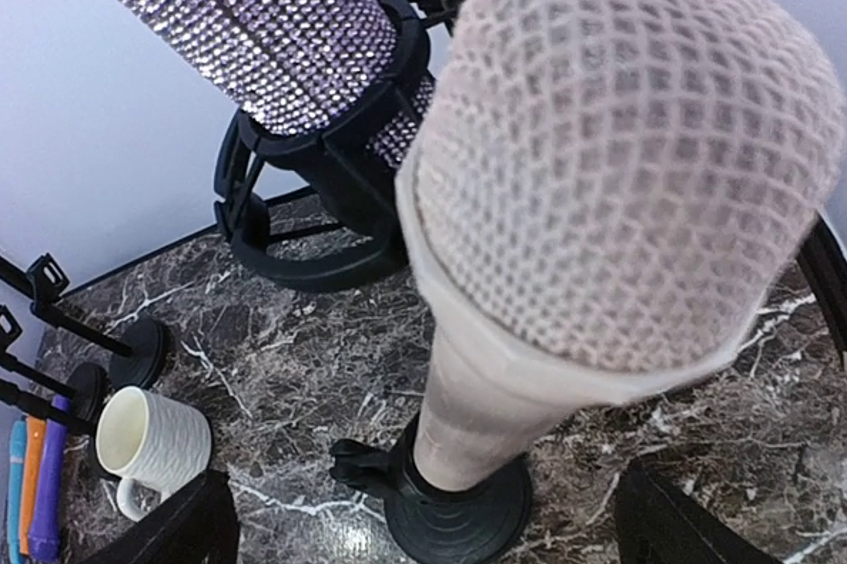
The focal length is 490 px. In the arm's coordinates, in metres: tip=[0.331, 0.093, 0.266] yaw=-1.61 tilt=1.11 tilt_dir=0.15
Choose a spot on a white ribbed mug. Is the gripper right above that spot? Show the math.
White ribbed mug: at (151, 437)
Going straight down, the gripper lands at: (564, 536)
Error right in the picture ≈ -0.340 m
Error up in the picture ≈ 0.075 m
Picture right, in the arm's axes = (cos(yaw), sin(yaw)) = (cos(-1.61), sin(-1.61)) = (-0.039, -0.999)
Picture up, in the arm's axes = (-sin(yaw), cos(yaw)) = (0.999, -0.039)
Move = error right · picture right + error up · picture up = -0.340 · (-0.039, -0.999) + 0.075 · (0.999, -0.039) = (0.088, 0.337) m
Goal = tip + move = (0.331, 0.093) + (0.088, 0.337) = (0.419, 0.430) m
Length of the move = √(0.088² + 0.337²) = 0.348 m
Lined up (within 0.02 m)? 0.348 ≥ 0.02, so no
